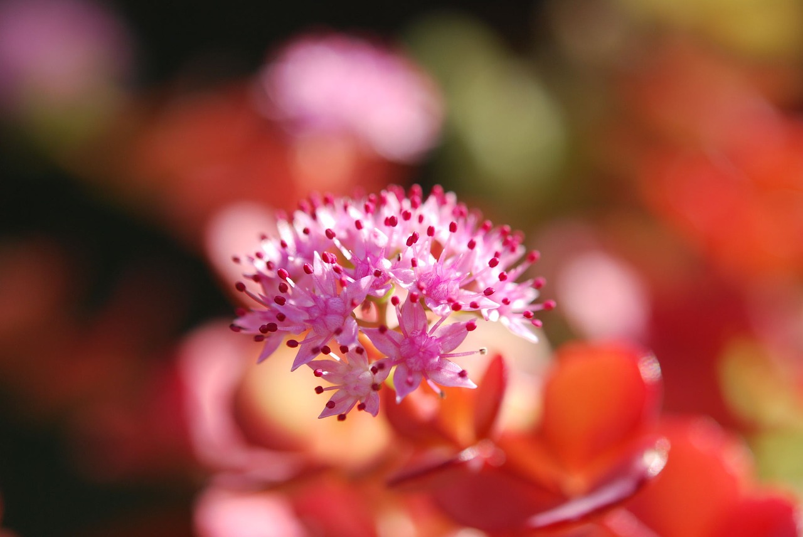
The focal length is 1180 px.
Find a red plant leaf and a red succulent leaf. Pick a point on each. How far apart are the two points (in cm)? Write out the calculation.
Red plant leaf: at (490, 398), depth ≈ 12.0 cm
Red succulent leaf: at (608, 489), depth ≈ 12.1 cm
Offset in the image plane ≈ 1.5 cm
Depth offset = 12.1 - 12.0 = 0.1 cm
Total distance = √(offset in the image plane² + depth offset²) = √(1.5² + 0.1²) = 1.5 cm
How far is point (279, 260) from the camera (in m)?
0.126
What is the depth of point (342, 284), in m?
0.118
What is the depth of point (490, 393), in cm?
12.0
